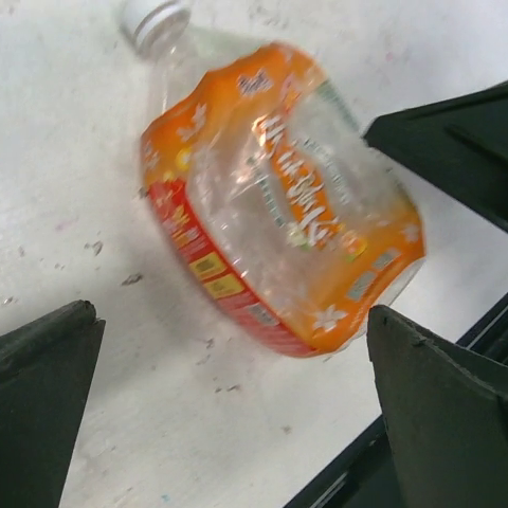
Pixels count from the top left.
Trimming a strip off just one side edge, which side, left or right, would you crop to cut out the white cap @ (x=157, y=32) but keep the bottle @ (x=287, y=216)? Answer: left
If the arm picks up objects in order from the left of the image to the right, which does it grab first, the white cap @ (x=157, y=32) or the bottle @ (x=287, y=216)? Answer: the white cap
